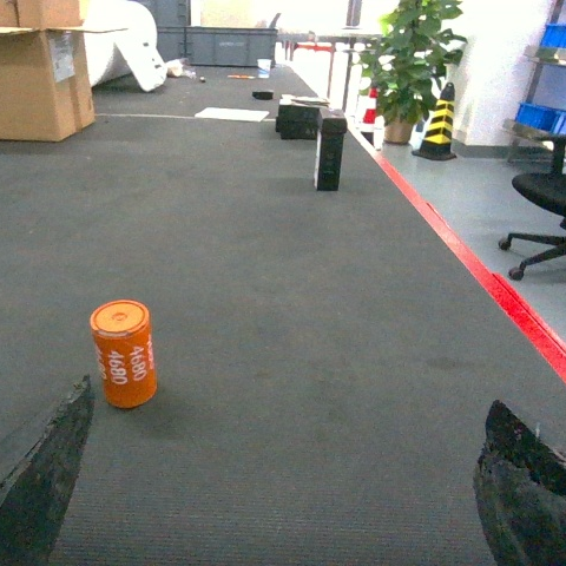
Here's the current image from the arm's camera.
**Hey, how wide's the orange cap, in m? Tell me briefly.**
0.043 m

**From end to end, how long is the orange cap, in m? Tell me briefly.**
I'd guess 0.090 m.

**i need the depth for the orange cap
(Unit: m) Tell me briefly.**
The camera is 0.365 m from the orange cap.

